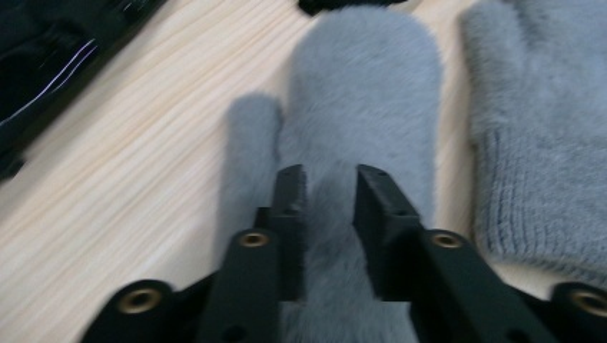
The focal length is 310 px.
Which is closer to the camera if you compare the point at [374, 222] and the point at [239, 160]? Answer in a sentence. In the depth comparison of the point at [374, 222] and the point at [239, 160], the closer one is the point at [374, 222].
Estimate the camera's range to the point at [390, 293]. In inches, please. A rough figure will do. Answer in a sentence. In this image, the depth of the point at [390, 293] is roughly 3 in.
distance camera the point at [49, 160]
In inches, please. A rough figure will do. Answer in a sentence. Measured from the camera, the point at [49, 160] is 6 in away.
Tell me the distance between the camera and the point at [50, 45]. In inches, please. A rough figure will do. Answer in a sentence. From the lens, the point at [50, 45] is about 6 in away.
What's the distance to the point at [318, 245] from the camera position? In inches, please. A rough figure will do. Answer in a sentence. The camera is separated from the point at [318, 245] by 4 in.
Compute the depth of the point at [173, 106] in camera coordinates. In inches, please. A rough figure will do. Answer in a sentence. The point at [173, 106] lies at roughly 7 in from the camera.
